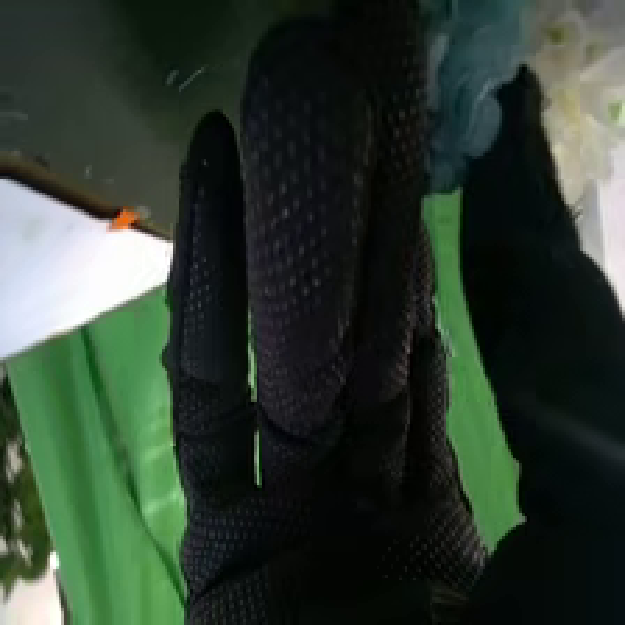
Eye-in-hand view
Tell me the distance between the camera and pixel <1, 431>.
1: 105.4 cm
2: 228.6 cm
2
Pixel <168, 174> is it farther from camera than pixel <126, 121>?
1: No
2: Yes
2
If I'm looking through this camera, how far away is pixel <126, 570>?
1: 310.2 cm
2: 74.0 cm
3: 192.4 cm
4: 119.3 cm
4
Can you estimate how far pixel <168, 174> is from pixel <1, 467>?
1: 44.3 cm
2: 85.8 cm
3: 166.0 cm
4: 321.3 cm
4
